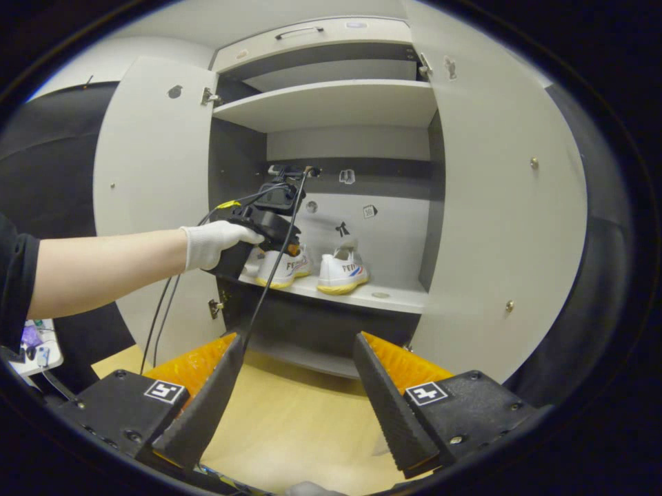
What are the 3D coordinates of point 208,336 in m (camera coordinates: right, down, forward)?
(-0.296, 0.252, 0.442)

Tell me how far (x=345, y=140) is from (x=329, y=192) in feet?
0.60

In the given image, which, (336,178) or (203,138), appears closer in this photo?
(203,138)

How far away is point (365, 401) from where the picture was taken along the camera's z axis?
1.400 ft

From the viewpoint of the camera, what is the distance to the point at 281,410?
38.2 cm

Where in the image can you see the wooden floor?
(296,428)

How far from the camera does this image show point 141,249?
0.17 m

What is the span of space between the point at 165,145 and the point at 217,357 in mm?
423

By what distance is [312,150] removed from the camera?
0.59 meters

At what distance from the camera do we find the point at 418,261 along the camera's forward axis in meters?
0.59

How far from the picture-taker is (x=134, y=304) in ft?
0.84

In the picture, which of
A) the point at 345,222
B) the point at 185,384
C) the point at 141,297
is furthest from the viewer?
the point at 345,222

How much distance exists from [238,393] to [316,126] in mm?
873

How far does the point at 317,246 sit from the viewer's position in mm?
666

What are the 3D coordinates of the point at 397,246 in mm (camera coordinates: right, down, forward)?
(188, -4, 599)

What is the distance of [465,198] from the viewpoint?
0.21 meters

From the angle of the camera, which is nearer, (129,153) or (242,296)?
(129,153)

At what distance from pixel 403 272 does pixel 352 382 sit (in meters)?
0.38
